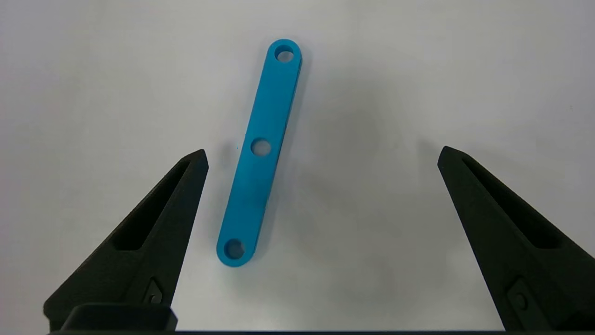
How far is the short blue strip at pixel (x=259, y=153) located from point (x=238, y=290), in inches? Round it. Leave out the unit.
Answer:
3
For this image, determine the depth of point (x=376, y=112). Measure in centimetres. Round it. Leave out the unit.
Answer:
16
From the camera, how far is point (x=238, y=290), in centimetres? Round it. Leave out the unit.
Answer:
15
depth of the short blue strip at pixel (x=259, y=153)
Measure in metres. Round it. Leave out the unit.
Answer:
0.16
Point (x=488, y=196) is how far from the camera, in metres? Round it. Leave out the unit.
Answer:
0.09
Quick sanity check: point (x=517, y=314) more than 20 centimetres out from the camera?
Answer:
No
